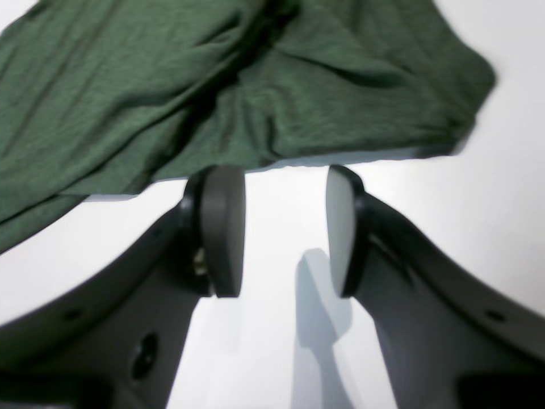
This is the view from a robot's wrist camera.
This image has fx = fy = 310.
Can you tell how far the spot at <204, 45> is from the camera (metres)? 0.255
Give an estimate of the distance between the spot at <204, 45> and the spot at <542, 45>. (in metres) 0.230
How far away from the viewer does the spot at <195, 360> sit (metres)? 0.202
